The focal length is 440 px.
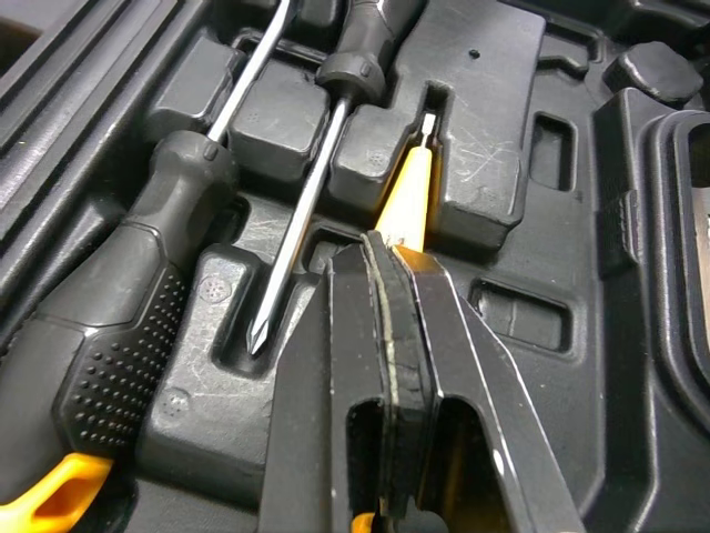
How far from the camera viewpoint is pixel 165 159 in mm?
98

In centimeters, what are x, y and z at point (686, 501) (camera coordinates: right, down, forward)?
(6.8, 4.8, 8.8)

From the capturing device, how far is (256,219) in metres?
0.11

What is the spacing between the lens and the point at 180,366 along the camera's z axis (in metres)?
0.09

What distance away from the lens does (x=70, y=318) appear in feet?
0.26

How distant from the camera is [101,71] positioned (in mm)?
108

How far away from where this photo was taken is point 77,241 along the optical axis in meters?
0.09

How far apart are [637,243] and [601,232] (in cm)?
1.2

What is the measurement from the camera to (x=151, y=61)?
0.11 metres

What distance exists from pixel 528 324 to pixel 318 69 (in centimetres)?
9.3

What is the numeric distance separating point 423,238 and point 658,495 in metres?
0.07

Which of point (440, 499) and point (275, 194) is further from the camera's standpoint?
point (275, 194)

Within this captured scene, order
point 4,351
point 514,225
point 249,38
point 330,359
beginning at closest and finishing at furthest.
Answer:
point 330,359
point 4,351
point 514,225
point 249,38

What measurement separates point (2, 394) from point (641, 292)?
0.440ft

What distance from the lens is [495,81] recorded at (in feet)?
0.43

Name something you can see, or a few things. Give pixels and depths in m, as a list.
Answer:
- small yellow screwdriver [409, 195]: 0.108 m

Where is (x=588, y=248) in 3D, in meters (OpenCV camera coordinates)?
(0.065, -0.005, 0.122)

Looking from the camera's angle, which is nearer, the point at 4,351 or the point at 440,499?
the point at 440,499
